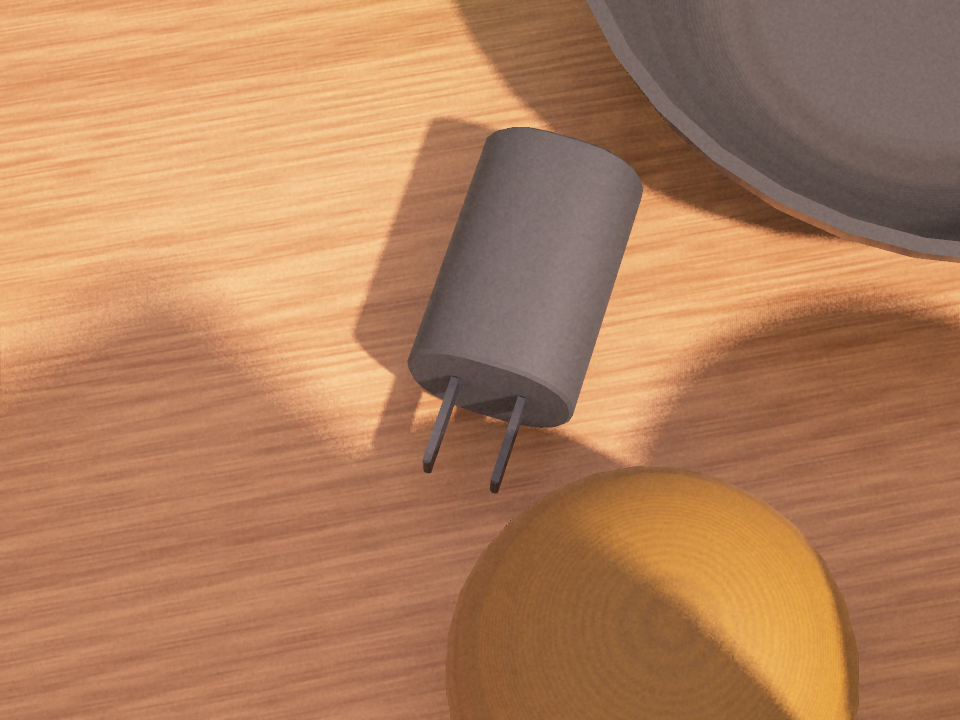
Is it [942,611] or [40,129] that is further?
[40,129]

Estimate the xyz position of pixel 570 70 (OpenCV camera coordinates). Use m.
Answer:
(0.019, -0.059, 0.379)

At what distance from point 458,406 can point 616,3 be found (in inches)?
3.21

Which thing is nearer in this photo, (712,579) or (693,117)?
(712,579)

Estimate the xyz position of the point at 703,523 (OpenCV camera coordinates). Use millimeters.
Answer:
(34, 25, 279)

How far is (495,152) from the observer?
34.5cm

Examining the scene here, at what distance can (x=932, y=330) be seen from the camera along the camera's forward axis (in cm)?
35.8

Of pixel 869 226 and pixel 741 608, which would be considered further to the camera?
pixel 869 226

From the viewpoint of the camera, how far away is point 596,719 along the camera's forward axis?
0.878ft

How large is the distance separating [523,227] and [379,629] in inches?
3.06

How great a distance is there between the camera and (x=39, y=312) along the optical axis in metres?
0.359

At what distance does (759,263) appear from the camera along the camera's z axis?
36.3 cm

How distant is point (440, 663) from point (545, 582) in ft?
0.206

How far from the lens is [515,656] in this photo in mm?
275

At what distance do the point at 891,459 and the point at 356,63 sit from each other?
5.27 inches

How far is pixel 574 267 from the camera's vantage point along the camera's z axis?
0.333m

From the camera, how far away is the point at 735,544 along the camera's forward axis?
27.8cm

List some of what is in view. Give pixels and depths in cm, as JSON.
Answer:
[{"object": "charger", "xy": [525, 283], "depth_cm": 33.1}]
